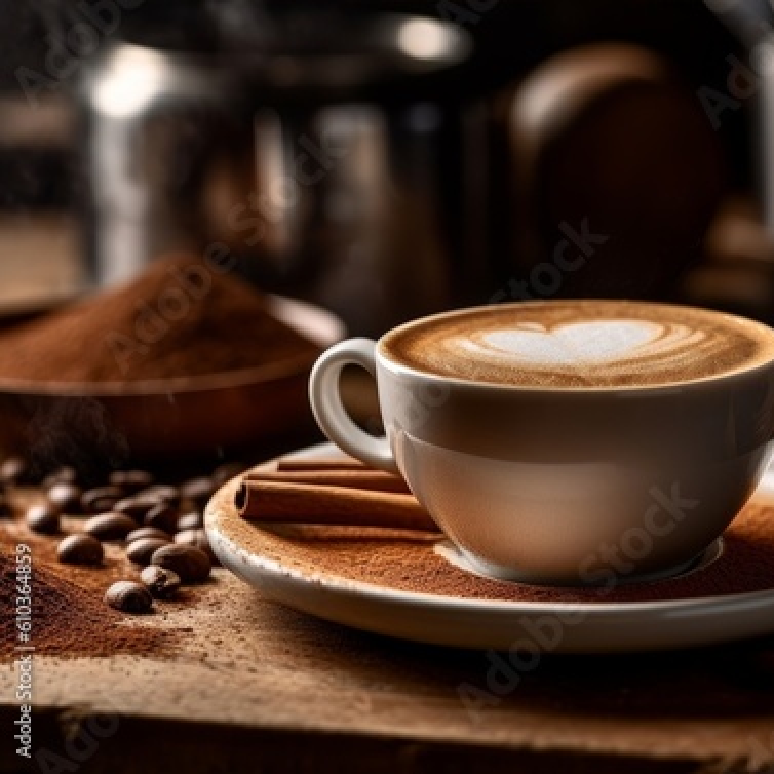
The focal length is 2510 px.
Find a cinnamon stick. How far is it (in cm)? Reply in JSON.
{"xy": [329, 506], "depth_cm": 60.0}
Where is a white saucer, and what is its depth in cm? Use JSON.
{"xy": [637, 608], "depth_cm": 52.5}
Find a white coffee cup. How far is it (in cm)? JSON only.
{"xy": [569, 432], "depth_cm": 54.7}
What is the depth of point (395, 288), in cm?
88.4
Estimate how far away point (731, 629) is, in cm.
52.8
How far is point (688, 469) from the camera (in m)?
0.556
